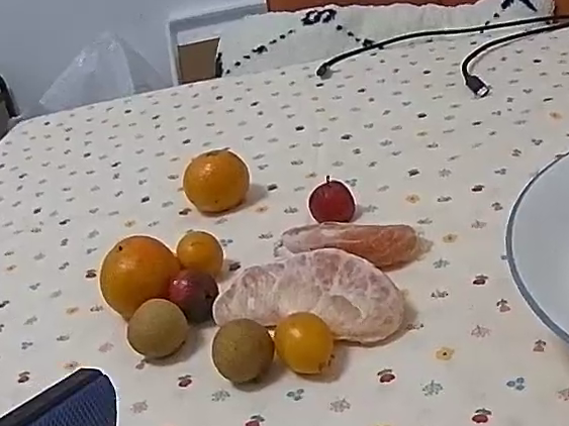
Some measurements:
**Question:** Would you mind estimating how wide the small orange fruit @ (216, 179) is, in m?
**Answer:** 0.040

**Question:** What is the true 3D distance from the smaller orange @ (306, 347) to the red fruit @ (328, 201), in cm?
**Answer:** 12.2

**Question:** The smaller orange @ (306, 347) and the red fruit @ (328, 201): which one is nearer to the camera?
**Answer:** smaller orange

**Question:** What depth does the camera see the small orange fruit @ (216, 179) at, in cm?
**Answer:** 44.2

